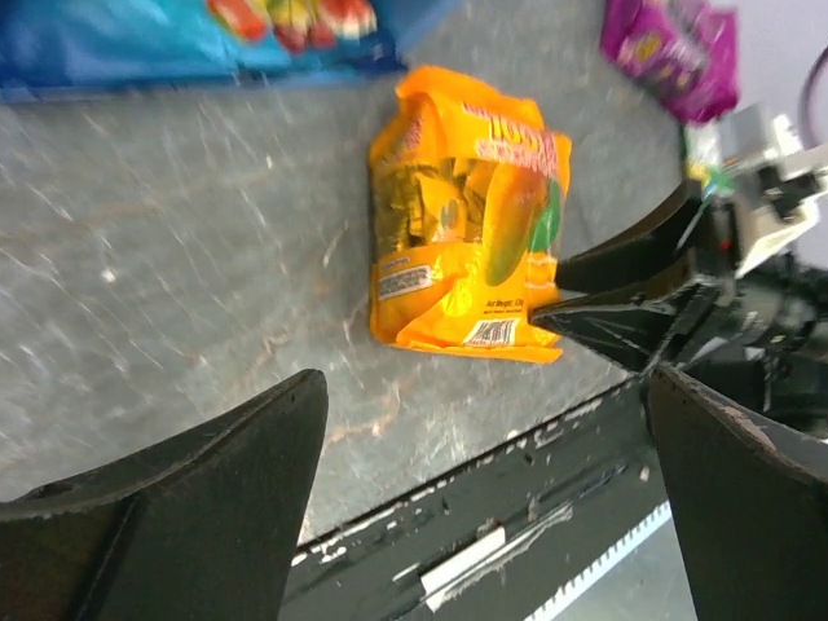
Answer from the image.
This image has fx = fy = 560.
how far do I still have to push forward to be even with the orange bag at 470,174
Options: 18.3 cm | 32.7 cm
18.3 cm
